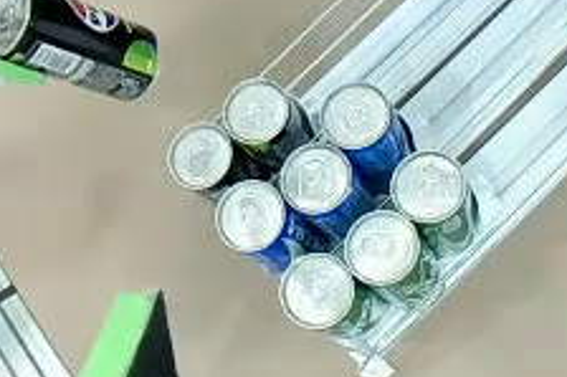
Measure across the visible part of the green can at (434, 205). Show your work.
Actual span ≈ 4.6 cm
Endpoints: (413, 221), (468, 181)
Apparent span = √((468 − 413)² + (221 − 181)²) = 68 px
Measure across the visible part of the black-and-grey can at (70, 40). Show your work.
Actual span ≈ 4.9 cm
Endpoints: (58, 78), (83, 3)
Apparent span = √((83 − 58)² + (78 − 3)²) = 79 px
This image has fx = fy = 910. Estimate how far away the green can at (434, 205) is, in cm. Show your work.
Depth = focal length × actual span / apparent span = 910 × 4.6 / 68 = 61.6 cm
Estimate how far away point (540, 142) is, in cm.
75.3
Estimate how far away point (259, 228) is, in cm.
62.2
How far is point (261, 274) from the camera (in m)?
0.76
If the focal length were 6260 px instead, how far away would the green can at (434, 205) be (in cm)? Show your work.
Depth = focal length × actual span / apparent span = 6260 × 4.6 / 68 = 423.5 cm
